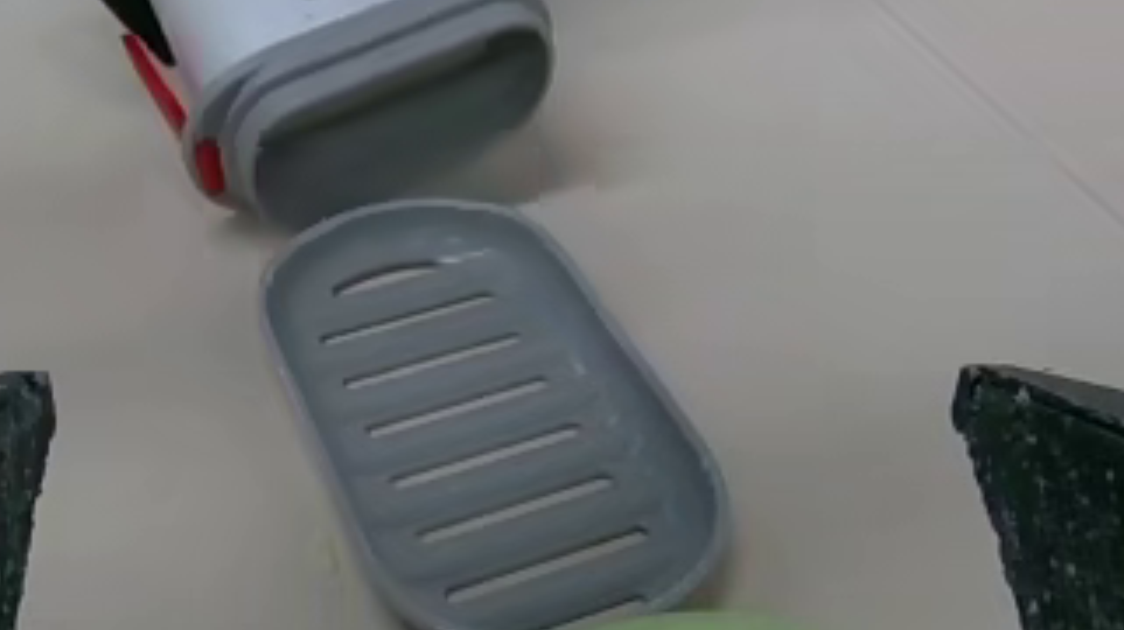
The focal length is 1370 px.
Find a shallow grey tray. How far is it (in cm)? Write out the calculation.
Location: (523, 488)
Edges: (331, 485), (638, 356)
Apparent size = sqrt((638 - 331)^2 + (485 - 356)^2) = 333 px
Physical size: about 5.6 cm
Depth = focal length * physical size / apparent size = 1370 * 5.6 / 333 = 23.0 cm
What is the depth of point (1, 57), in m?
0.321
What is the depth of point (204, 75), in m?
0.251
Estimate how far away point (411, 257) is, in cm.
25.9
